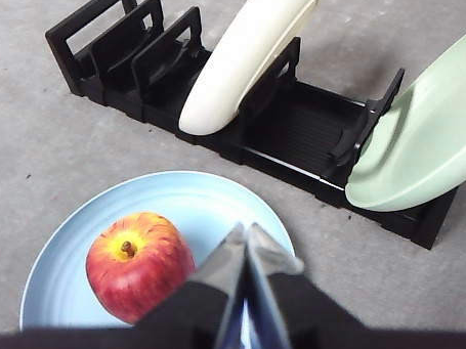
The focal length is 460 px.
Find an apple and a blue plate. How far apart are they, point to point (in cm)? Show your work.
Apple: pixel (139, 260), depth ~ 29.1 cm
Blue plate: pixel (203, 204), depth ~ 39.8 cm
Difference across the image ~ 3.7 cm
Depth difference = 39.8 - 29.1 = 10.7 cm
Distance = sqrt(difference across the image**2 + depth difference**2) = sqrt(3.7**2 + 10.7**2) = 11.3 cm
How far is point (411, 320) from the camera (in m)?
0.331
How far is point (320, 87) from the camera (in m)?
0.499
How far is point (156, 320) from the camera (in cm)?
8.0
